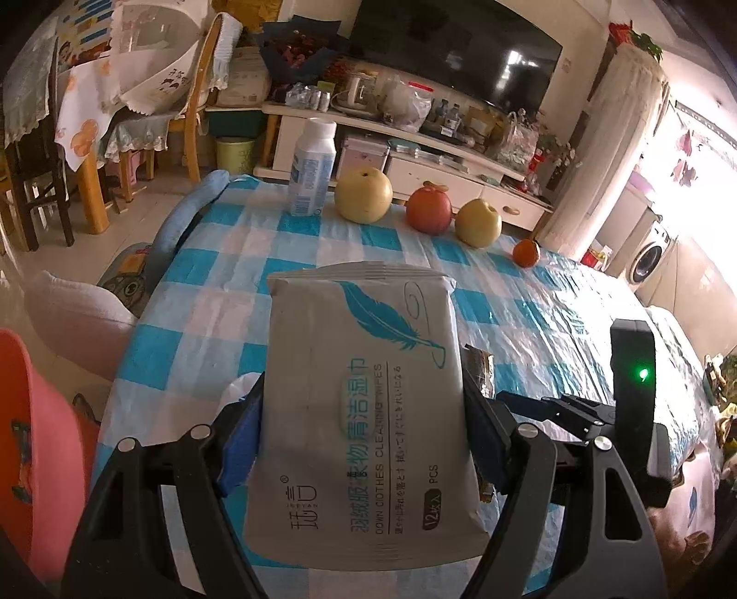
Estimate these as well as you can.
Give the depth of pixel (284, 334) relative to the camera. The camera is 106 millimetres from pixel (284, 334).
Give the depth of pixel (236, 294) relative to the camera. The camera is 247 millimetres from pixel (236, 294).
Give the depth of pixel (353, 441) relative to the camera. The camera is 87 millimetres from pixel (353, 441).
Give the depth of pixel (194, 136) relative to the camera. The camera is 926 millimetres from pixel (194, 136).
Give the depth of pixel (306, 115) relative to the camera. The camera is 1042 millimetres from pixel (306, 115).
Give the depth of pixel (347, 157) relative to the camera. The camera is 1192 millimetres from pixel (347, 157).
